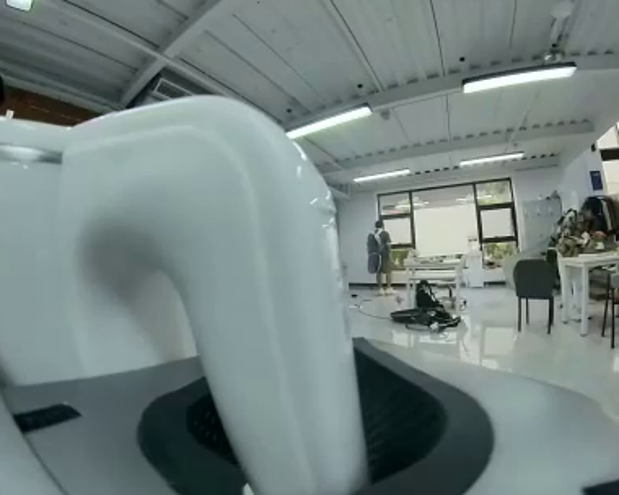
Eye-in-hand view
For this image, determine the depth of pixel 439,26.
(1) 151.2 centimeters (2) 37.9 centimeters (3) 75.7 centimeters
(1) 151.2 centimeters
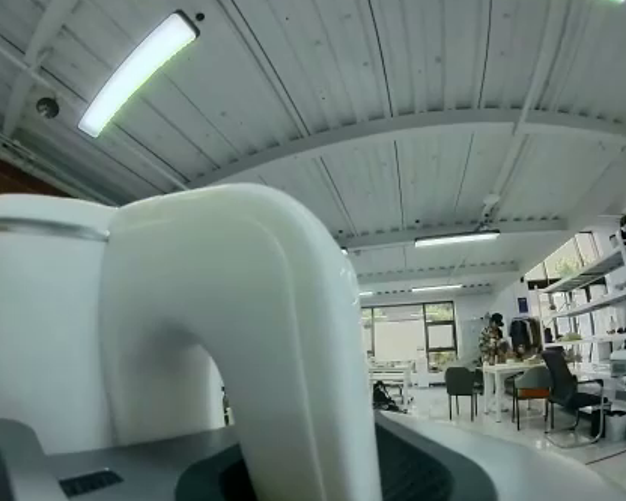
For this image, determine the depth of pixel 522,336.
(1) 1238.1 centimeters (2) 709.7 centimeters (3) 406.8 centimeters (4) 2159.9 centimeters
(3) 406.8 centimeters
